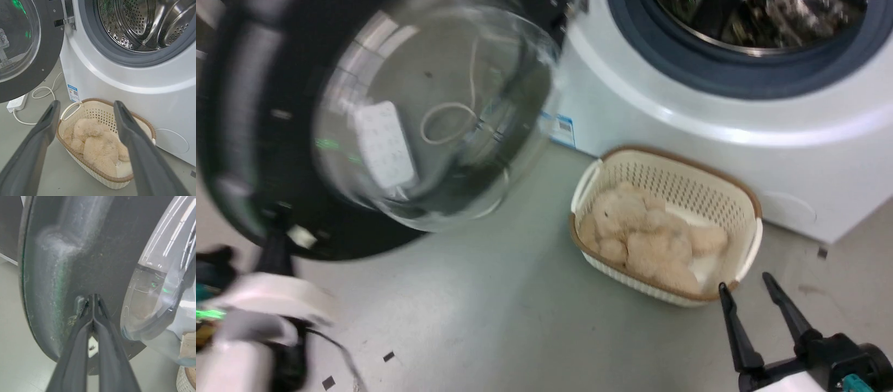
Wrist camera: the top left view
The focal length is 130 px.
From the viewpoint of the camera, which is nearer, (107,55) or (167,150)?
(107,55)

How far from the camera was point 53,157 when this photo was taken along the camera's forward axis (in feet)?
1.72

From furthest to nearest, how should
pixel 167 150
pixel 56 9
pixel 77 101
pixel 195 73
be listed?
pixel 77 101, pixel 167 150, pixel 56 9, pixel 195 73

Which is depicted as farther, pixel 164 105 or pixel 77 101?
pixel 77 101

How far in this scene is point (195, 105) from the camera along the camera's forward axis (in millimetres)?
347

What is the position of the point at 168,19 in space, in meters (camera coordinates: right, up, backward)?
(0.307, 0.341, -0.603)

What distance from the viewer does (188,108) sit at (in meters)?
0.36

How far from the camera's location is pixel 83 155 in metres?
0.46

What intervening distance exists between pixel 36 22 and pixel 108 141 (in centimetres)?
43.1

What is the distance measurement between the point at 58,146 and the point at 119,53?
1.445 ft

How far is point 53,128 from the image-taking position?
89mm

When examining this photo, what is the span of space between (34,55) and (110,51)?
248 millimetres

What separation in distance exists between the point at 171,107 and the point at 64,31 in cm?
40.8

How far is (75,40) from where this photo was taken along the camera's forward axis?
49.0cm

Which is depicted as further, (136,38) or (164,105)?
(136,38)

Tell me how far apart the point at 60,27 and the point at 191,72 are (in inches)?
15.43

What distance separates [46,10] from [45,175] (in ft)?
1.82

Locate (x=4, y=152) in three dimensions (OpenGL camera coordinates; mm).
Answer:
(-412, -242, -546)

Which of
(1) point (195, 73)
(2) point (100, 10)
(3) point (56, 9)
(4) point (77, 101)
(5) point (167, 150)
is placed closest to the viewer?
(1) point (195, 73)

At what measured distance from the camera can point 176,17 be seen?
579mm

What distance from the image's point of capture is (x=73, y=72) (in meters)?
0.58

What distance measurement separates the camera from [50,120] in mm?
87

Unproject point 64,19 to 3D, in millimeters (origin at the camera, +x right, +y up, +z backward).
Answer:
(-110, 259, -425)
